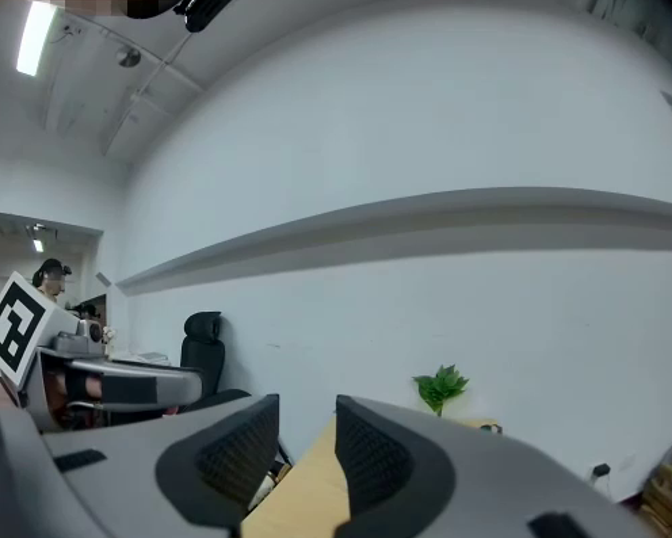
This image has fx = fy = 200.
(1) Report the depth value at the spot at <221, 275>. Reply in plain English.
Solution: 1108 mm from the camera.
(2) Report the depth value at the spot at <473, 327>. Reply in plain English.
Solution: 637 mm from the camera.
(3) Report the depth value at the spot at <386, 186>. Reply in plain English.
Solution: 659 mm from the camera.
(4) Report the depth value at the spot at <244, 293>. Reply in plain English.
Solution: 1018 mm from the camera.
